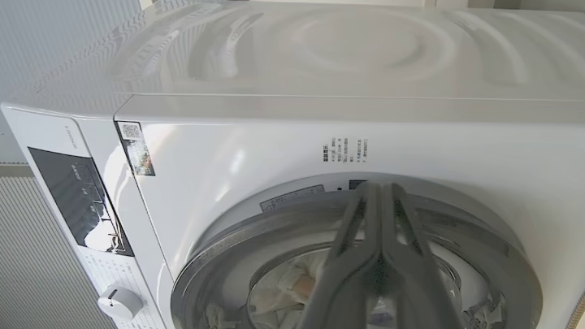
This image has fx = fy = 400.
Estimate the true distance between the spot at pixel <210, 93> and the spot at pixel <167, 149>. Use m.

Straight line: 0.070 meters.

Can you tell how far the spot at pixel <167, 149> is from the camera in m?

0.415 meters or so.

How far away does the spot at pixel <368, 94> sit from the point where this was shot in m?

It's 0.403 meters away.

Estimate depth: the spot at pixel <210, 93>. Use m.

Approximately 0.429 meters.

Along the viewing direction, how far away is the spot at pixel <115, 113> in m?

The camera is 0.407 meters from the spot at pixel <115, 113>.

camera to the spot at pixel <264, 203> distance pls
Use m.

Somewhere near 0.431 meters.

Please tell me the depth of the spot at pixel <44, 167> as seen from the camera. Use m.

The camera is 0.469 meters from the spot at pixel <44, 167>.

